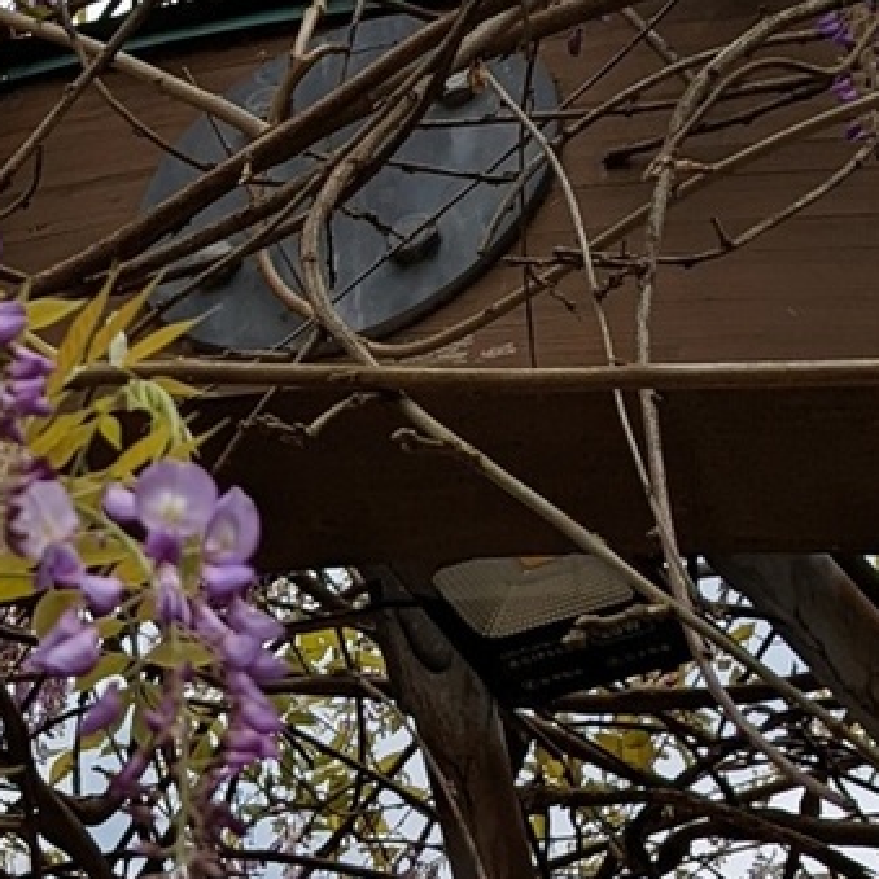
| true length of the metal plate on beam seen at 353,198 | 0.3 metres |
| viewer distance to the metal plate on beam seen at 353,198 | 3.6 metres |
